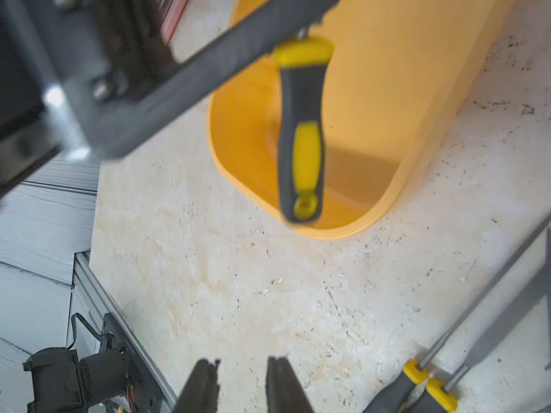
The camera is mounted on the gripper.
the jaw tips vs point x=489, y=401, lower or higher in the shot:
higher
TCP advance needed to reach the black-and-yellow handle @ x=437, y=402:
4.7 cm
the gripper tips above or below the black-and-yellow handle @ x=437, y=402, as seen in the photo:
above
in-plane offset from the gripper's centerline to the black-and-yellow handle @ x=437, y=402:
11.1 cm to the right; 9.9 cm down
